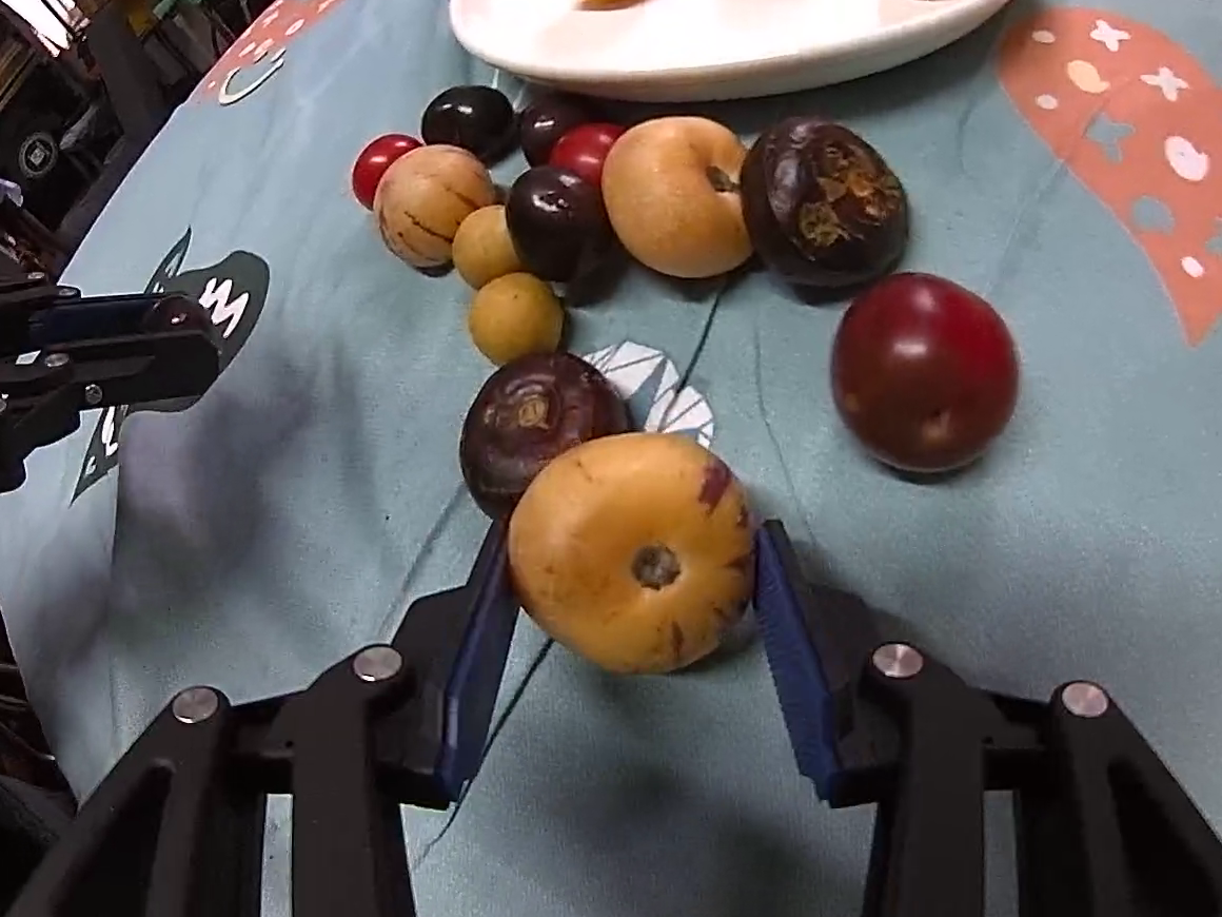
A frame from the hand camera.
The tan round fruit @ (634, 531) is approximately 4 cm in width.
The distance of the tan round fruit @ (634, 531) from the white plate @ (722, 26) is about 19 cm.
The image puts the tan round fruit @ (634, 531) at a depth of 10 cm.
